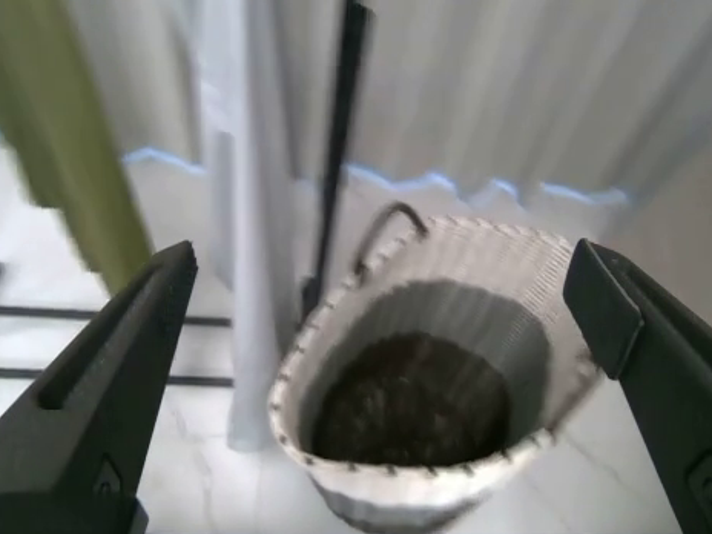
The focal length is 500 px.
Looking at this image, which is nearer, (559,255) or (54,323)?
(559,255)

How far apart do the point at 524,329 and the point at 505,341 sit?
50 mm

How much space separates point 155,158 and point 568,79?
1128 millimetres

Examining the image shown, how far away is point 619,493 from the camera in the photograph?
3.286 feet

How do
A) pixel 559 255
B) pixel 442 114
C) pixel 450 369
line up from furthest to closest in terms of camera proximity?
pixel 442 114 > pixel 450 369 > pixel 559 255

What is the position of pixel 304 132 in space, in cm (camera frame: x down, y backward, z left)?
(-35.6, -130.5, 13.5)

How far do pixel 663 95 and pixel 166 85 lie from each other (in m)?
1.277

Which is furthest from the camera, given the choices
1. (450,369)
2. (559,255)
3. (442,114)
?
(442,114)

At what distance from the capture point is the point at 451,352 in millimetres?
988

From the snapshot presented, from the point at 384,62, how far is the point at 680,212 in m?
0.854

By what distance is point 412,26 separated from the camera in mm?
1118

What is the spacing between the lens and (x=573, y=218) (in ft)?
4.939

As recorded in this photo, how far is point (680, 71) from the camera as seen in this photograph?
122.9 cm

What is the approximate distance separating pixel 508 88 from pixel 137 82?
93.6cm

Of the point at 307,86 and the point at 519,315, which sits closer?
the point at 519,315

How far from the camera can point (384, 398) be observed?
3.232 ft

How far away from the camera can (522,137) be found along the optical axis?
1.376 metres

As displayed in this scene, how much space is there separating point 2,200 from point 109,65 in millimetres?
444

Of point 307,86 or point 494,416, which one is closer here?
point 494,416

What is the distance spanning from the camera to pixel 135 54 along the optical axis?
3.838ft

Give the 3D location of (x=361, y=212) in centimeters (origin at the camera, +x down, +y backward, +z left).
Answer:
(-15.0, -135.7, -1.5)

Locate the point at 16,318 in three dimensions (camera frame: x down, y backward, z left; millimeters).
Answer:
(110, -1032, 728)

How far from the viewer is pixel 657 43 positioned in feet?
3.809
